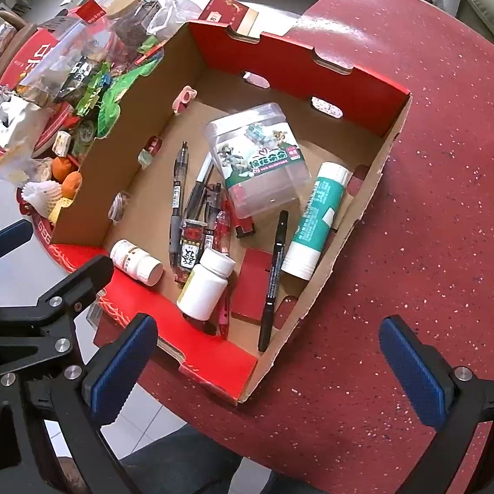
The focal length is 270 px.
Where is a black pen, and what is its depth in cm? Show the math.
Pixel: (277, 258)
Opposite edges: (262, 352), (284, 210)
Size in pixels = sqrt((284 - 262)**2 + (352 - 210)**2) = 144 px
True size ~ 14.1 cm
Depth = focal length * true size / size in pixels = 270 * 14.1 / 144 = 26.4 cm
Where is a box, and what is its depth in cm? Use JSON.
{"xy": [209, 58], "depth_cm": 26.7}
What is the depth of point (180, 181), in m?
0.278
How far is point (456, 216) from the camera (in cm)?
24.1
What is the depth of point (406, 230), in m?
0.249
